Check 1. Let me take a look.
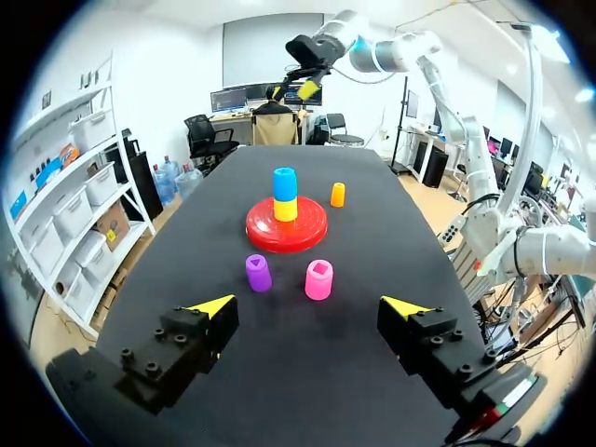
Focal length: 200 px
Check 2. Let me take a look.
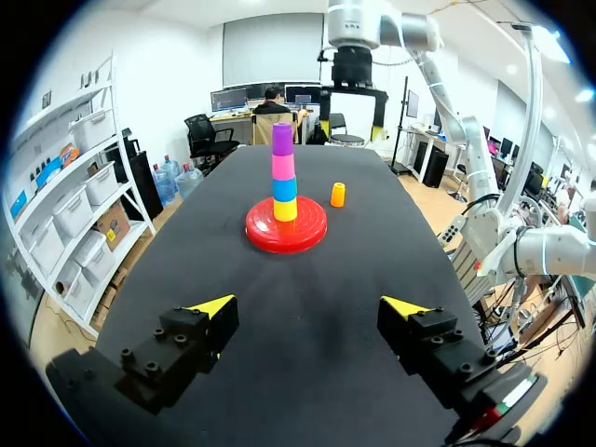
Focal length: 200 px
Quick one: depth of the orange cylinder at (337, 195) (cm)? Roughly 47 centimeters.
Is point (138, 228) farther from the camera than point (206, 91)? Nope.
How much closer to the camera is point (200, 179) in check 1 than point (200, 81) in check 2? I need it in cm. 49 centimeters.
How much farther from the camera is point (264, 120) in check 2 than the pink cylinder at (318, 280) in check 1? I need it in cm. 158 centimeters.
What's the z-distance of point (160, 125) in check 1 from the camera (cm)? Roughly 166 centimeters.
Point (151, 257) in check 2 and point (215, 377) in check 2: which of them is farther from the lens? Point (151, 257) in check 2.
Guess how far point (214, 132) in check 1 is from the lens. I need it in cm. Roughly 230 centimeters.
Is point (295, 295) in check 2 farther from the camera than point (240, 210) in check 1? Nope.
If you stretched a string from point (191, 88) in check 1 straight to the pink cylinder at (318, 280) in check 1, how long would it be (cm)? Roughly 322 centimeters.
